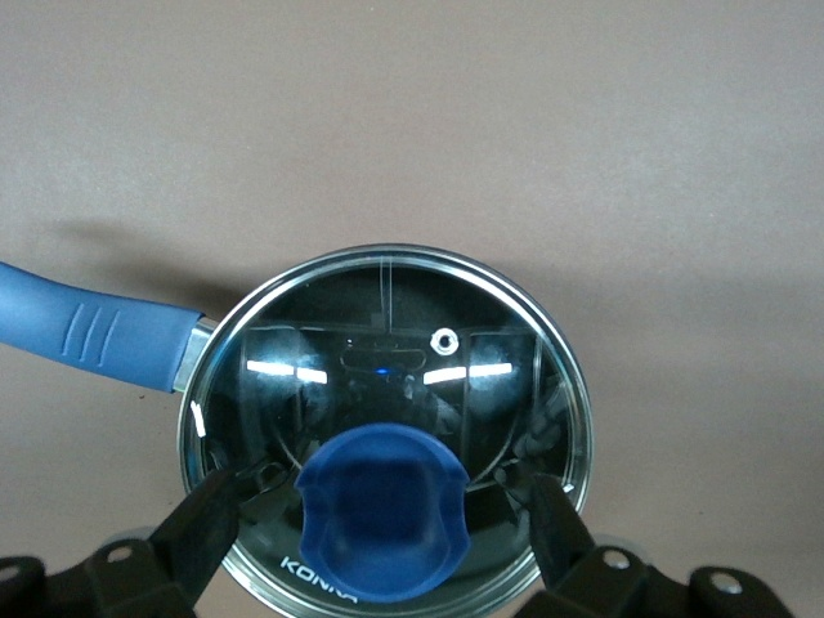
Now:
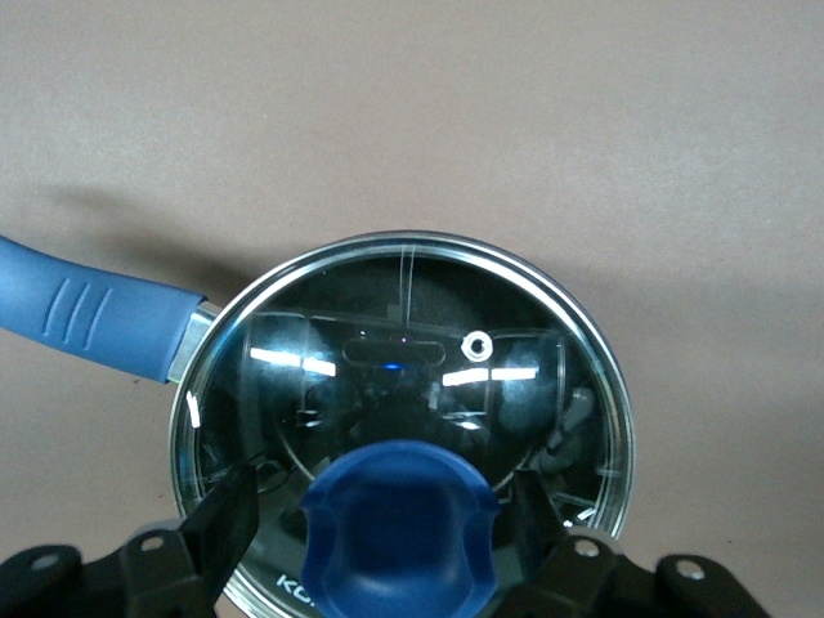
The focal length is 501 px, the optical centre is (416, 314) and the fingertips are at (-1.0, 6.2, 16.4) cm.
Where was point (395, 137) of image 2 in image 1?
[368, 159]
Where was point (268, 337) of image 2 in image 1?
[261, 345]
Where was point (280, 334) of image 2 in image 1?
[271, 341]
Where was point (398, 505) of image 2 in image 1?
[380, 481]
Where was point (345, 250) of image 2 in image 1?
[326, 264]
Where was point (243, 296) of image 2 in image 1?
[237, 311]
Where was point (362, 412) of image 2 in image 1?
[348, 407]
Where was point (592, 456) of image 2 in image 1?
[567, 438]
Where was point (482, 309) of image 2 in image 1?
[455, 312]
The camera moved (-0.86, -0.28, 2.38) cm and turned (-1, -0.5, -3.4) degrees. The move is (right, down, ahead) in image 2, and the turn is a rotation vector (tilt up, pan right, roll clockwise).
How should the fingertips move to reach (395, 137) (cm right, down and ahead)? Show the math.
In image 1: (368, 159)
Lens distortion: small, but the parallax is too slight for a reliable depth
Estimated depth: about 24.7 cm
Right of the camera = (x - centre x) * depth / focal length = (395 - 416) * 24.7 / 501 = -1.0 cm
Down from the camera = (y - centre y) * depth / focal length = (137 - 314) * 24.7 / 501 = -8.7 cm
From the fingertips = (right, down, depth) - fingertips = (-1.0, -8.7, 24.7) - (-1.0, 6.2, 16.4) = (0.0, -14.9, 8.3) cm
Would closing now pinch that exact spot? no
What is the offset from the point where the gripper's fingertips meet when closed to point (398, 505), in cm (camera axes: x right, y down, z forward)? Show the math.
In image 1: (380, 481)
Lens distortion: small
Without the rotation = (380, 481) rotated by (1, 0.5, 3.4) degrees = (375, 469)
Parallax in y = 469 - 505 = -36 px
Pixels from centre = 469 - 314 = 155 px
Depth = (focal length * move down - pixels from centre * move ahead) / parallax = (501 * (-0.28) - 155 * 2.38) / (-36) = (-140.28 - 368.9) / (-36) = -509.18 / (-36) = 14.1 cm
Right of the camera = (x - centre x) * depth / focal length = (398 - 416) * 14.1 / 501 = -0.5 cm
Down from the camera = (y - centre y) * depth / focal length = (505 - 314) * 14.1 / 501 = 5.4 cm
From the fingertips = (right, down, depth) - fingertips = (-0.5, 5.4, 14.1) - (-1.0, 6.2, 16.4) = (0.5, -0.8, -2.3) cm
Would closing now pinch that exact spot? maybe
